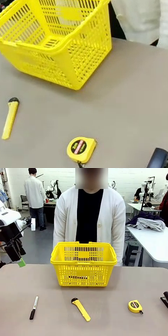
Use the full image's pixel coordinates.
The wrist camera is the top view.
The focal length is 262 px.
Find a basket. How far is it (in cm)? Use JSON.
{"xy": [50, 34], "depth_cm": 91.4}
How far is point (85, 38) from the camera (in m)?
0.628
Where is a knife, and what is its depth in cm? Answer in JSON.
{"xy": [10, 118], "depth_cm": 79.0}
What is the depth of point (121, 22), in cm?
74.9
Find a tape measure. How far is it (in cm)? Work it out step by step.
Position in the image: (81, 147)
Opposite edges: (75, 161), (85, 137)
Span in pixels = √((85 - 75)² + (161 - 137)²) = 26 px
True span ≈ 6.1 cm
Depth = focal length × true span / span in pixels = 262 × 6.1 / 26 = 61.5 cm
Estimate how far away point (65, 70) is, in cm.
64.9
